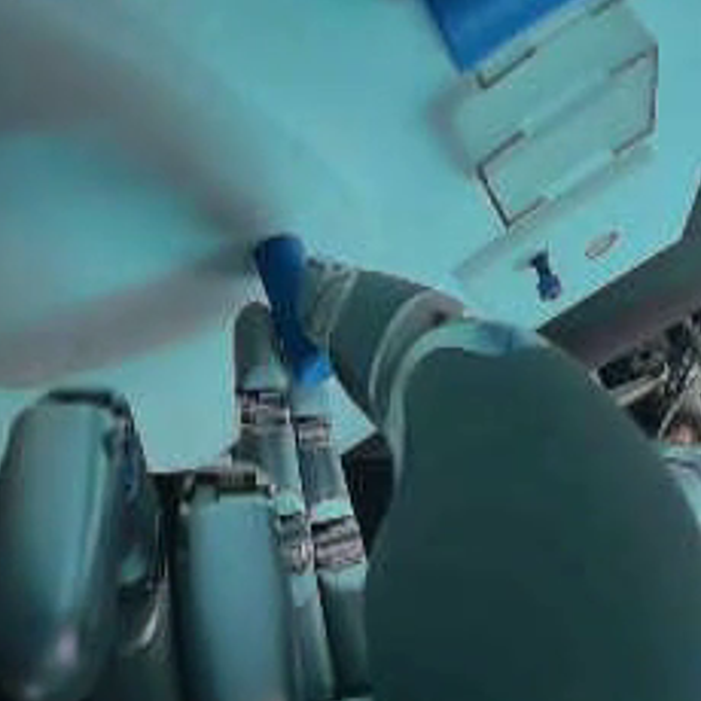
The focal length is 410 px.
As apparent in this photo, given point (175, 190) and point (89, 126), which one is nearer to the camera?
point (89, 126)

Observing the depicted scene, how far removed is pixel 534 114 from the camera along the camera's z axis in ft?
0.370

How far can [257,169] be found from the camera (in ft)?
0.385

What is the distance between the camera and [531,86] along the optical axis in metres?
0.106

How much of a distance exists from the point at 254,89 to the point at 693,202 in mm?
301

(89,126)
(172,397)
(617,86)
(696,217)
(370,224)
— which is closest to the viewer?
(89,126)

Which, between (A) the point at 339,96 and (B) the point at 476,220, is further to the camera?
(B) the point at 476,220

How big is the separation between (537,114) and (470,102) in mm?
21

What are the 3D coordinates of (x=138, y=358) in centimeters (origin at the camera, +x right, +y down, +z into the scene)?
(-8.7, 0.0, 15.9)

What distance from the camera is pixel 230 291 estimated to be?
0.504ft

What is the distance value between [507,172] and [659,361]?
5.902 feet

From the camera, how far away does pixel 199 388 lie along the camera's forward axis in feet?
0.664

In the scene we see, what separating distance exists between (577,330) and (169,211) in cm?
39.1

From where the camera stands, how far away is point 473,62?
0.078m

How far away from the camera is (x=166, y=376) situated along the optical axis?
0.180 meters

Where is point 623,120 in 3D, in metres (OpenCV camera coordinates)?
(0.092, -0.070, 0.120)

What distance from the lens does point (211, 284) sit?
0.146 m

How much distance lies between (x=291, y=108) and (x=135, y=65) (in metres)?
0.041

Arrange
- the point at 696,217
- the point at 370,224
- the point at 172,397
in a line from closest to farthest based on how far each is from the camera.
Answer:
the point at 370,224 → the point at 172,397 → the point at 696,217

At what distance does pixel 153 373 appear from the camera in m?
0.174

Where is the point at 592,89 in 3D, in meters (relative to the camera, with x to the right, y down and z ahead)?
(0.072, -0.069, 0.108)

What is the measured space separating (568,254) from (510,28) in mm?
182

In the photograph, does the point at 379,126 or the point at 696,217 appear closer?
the point at 379,126
